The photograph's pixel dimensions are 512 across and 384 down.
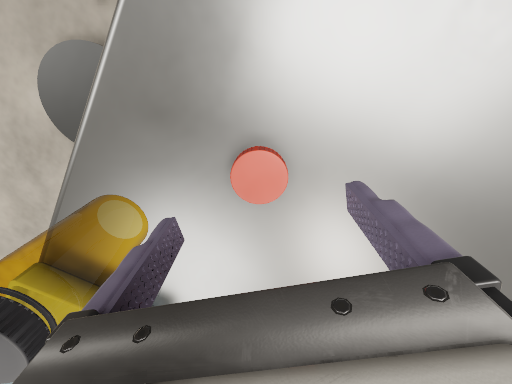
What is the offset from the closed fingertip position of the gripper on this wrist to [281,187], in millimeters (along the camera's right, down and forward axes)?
(21, -18, 65)

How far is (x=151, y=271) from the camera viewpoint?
11.8 cm

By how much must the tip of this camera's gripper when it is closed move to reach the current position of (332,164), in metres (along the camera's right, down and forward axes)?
(0.072, -0.041, 0.072)

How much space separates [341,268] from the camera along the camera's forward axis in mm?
274

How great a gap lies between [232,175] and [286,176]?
50 millimetres

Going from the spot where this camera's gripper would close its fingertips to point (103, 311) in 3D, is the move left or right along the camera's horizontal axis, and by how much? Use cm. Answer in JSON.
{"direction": "left", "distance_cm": 6.1}

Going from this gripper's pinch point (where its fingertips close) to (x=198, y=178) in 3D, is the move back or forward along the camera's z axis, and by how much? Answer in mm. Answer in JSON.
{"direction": "forward", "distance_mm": 80}

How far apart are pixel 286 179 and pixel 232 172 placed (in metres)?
0.050

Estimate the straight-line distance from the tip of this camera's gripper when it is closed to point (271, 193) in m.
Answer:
0.070

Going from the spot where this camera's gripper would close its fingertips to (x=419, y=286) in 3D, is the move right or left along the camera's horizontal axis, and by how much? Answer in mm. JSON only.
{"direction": "right", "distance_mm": 36}

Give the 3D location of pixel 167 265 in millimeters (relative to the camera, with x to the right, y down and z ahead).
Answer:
(-51, 42, 132)

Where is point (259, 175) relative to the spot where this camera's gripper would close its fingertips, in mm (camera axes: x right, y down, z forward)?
(1, -29, 61)

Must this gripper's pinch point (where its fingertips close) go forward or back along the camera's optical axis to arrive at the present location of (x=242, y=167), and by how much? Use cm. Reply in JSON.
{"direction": "forward", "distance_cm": 5.8}

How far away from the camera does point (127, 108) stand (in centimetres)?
20.7

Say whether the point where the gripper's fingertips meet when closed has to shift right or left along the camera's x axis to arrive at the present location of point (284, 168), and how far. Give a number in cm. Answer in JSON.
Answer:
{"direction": "right", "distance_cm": 2.3}

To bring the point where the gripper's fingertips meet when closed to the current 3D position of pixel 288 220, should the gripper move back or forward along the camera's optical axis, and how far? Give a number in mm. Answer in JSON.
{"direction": "forward", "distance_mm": 98}

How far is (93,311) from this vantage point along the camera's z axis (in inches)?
3.34

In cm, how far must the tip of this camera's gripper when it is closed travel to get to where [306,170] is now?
9.5

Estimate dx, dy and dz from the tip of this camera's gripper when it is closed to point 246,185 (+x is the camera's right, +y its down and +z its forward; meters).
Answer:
(-0.011, -0.020, 0.065)

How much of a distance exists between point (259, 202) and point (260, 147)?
0.052 m
